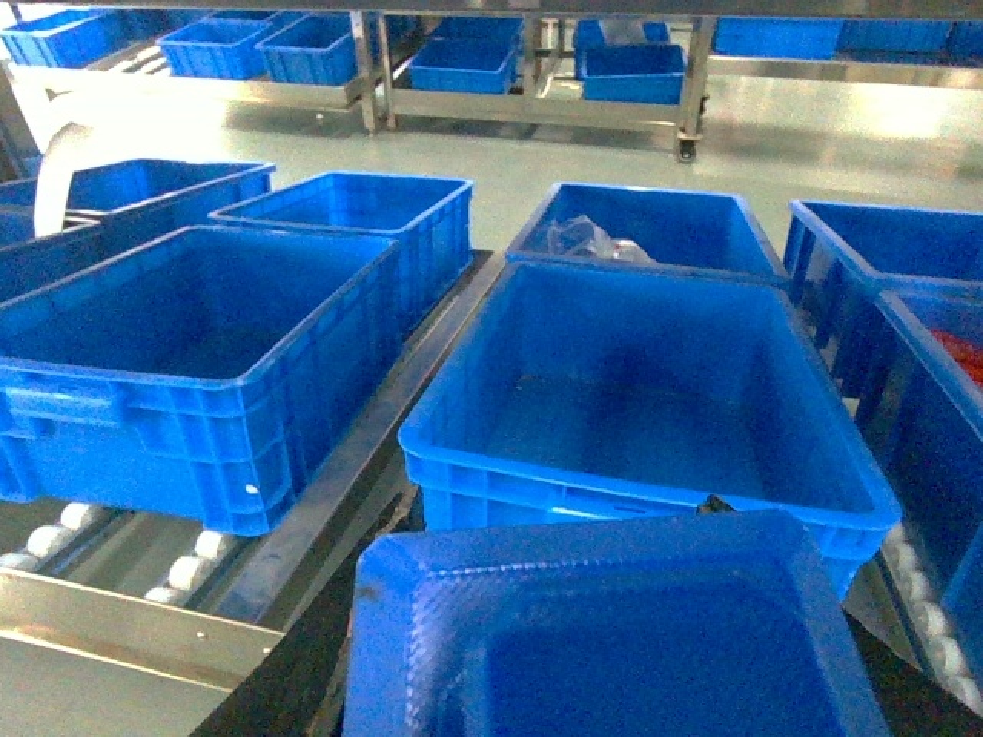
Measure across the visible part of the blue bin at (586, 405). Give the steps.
Physical size ~ 32.1 cm
Endpoints: (433, 381), (867, 450)
Size in the image = sqrt((867 - 433)**2 + (450 - 381)**2) = 439 px
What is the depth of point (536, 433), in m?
0.725
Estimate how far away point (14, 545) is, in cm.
57.5
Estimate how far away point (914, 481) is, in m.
0.592
